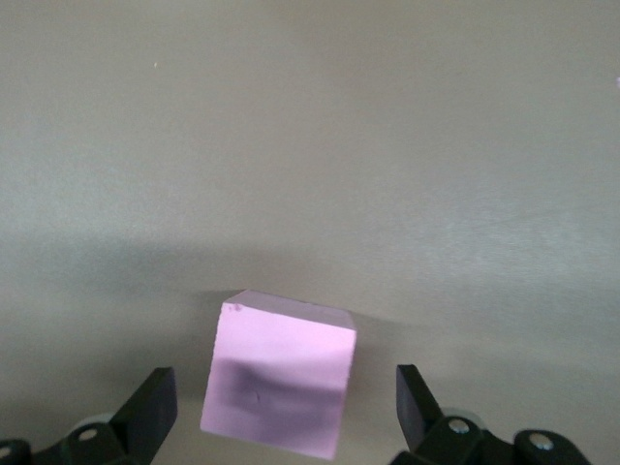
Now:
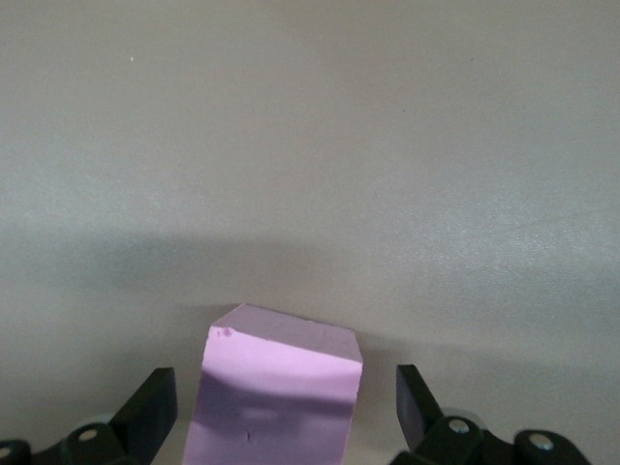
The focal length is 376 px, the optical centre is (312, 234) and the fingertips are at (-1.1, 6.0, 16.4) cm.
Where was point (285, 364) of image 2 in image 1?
[288, 334]
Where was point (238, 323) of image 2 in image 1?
[246, 301]
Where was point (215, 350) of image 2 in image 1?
[227, 323]
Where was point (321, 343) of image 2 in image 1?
[319, 317]
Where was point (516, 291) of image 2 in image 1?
[497, 279]
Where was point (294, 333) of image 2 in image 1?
[296, 310]
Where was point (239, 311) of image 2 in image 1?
[246, 294]
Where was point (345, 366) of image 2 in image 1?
[340, 334]
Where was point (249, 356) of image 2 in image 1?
[257, 327]
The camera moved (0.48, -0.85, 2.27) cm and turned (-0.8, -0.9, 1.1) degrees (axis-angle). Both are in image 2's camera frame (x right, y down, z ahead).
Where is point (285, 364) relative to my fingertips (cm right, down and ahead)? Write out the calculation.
In image 1: (288, 334)
Lens distortion: small
With the camera's turn undone = (288, 334) rotated by (0.8, 0.9, -1.1) degrees = (296, 329)
Shift in y = 329 - 364 = -35 px
Pixels from centre = 329 - 234 = 95 px
Depth = (focal length × move down - pixels from centre × move ahead) / shift = (376 × (-0.85) - 95 × 2.27) / (-35) = (-319.6 - 215.65) / (-35) = -535.25 / (-35) = 15.3 cm
Right of the camera = (x - centre x) × depth / focal length = (285 - 312) × 15.3 / 376 = -1.1 cm
Down from the camera = (y - centre y) × depth / focal length = (364 - 234) × 15.3 / 376 = 5.3 cm
From the fingertips = (right, down, depth) - fingertips = (-1.1, 5.3, 15.3) - (-1.1, 6.0, 16.4) = (0.0, -0.7, -1.1) cm
Between the fingers? yes
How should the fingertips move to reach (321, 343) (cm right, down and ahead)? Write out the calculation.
In image 1: (319, 317)
Lens distortion: small
With the camera's turn undone = (319, 317) rotated by (0.8, 0.9, -1.1) degrees = (326, 311)
Shift in y = 311 - 343 = -32 px
Pixels from centre = 311 - 234 = 77 px
Depth = (focal length × move down - pixels from centre × move ahead) / shift = (376 × (-0.85) - 77 × 2.27) / (-32) = (-319.6 - 174.79) / (-32) = -494.39 / (-32) = 15.4 cm
Right of the camera = (x - centre x) × depth / focal length = (321 - 312) × 15.4 / 376 = 0.4 cm
Down from the camera = (y - centre y) × depth / focal length = (343 - 234) × 15.4 / 376 = 4.5 cm
From the fingertips = (right, down, depth) - fingertips = (0.4, 4.5, 15.4) - (-1.1, 6.0, 16.4) = (1.5, -1.5, -1.0) cm
Between the fingers? maybe
